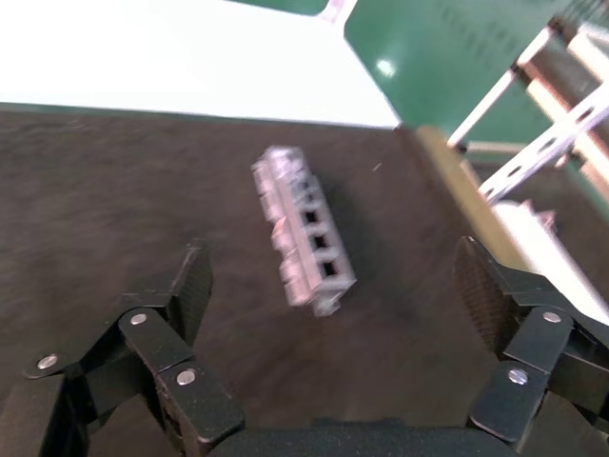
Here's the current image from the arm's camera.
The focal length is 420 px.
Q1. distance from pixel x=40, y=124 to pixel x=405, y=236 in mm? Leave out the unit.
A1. 268

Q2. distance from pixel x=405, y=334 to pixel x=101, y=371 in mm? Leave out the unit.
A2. 217

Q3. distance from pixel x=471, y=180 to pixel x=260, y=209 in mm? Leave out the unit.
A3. 233

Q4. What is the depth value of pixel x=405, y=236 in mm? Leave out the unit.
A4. 334

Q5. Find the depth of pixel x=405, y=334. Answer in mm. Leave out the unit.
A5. 278

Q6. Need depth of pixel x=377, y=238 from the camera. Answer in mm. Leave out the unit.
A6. 322

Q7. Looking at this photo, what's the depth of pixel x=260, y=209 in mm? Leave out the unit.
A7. 291

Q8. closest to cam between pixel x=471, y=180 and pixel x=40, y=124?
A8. pixel x=40, y=124

